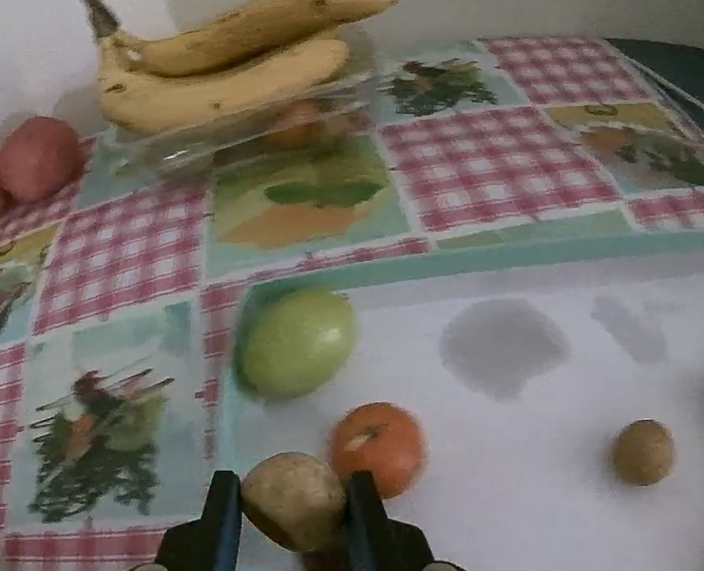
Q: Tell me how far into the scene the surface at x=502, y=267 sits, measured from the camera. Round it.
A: 22 cm
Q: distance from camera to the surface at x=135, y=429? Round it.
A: 21 cm
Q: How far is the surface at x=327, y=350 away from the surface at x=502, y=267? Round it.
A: 9 cm
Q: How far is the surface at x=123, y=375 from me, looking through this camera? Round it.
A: 23 cm
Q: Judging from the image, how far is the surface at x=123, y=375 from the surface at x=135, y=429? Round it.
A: 3 cm
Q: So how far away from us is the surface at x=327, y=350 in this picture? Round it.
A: 19 cm
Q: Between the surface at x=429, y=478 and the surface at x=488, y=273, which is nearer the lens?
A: The surface at x=429, y=478
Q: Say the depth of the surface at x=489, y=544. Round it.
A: 16 cm
